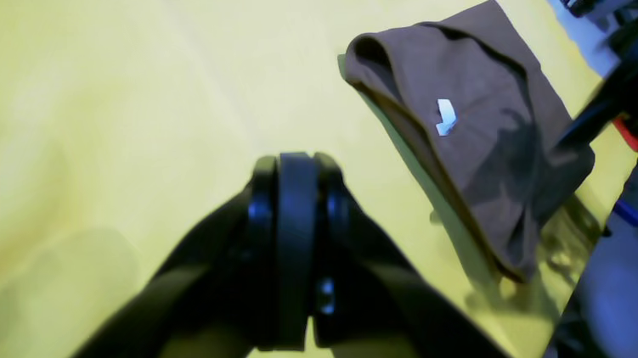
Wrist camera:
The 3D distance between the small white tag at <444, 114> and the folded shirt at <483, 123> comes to 5.0 centimeters.
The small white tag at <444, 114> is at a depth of 38.4 centimeters.
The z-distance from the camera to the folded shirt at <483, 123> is 41.3 centimeters.
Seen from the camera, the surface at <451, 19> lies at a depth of 47.5 centimeters.
